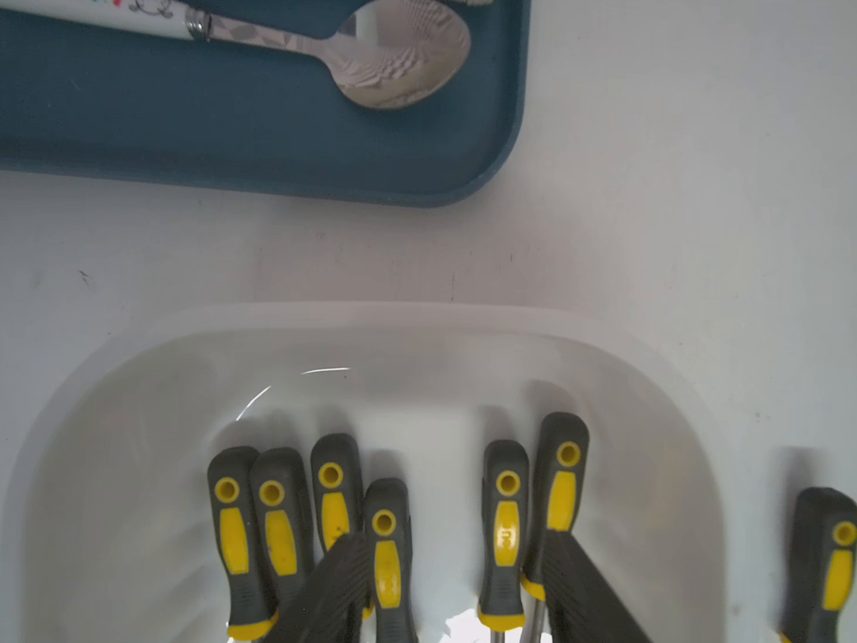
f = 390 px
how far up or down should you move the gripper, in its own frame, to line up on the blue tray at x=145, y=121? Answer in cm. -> The up/down move of the end effector in its own frame that lines it up with the blue tray at x=145, y=121 is 8.2 centimeters up.
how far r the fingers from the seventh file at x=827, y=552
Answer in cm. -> The fingertips are 16.3 centimeters from the seventh file at x=827, y=552.
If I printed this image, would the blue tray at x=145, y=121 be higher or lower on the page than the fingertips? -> The blue tray at x=145, y=121 is higher in the image.
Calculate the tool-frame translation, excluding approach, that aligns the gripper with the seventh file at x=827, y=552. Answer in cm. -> The sideways and vertical offset from the gripper's axis to the seventh file at x=827, y=552 is 15.1 centimeters to the right and 5.3 centimeters down.
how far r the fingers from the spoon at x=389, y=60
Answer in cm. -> The fingertips are 15.0 centimeters from the spoon at x=389, y=60.
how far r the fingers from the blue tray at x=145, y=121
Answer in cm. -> The fingertips are 17.6 centimeters from the blue tray at x=145, y=121.
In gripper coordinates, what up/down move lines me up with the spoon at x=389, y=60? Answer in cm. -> The up/down move of the end effector in its own frame that lines it up with the spoon at x=389, y=60 is 10.2 centimeters up.
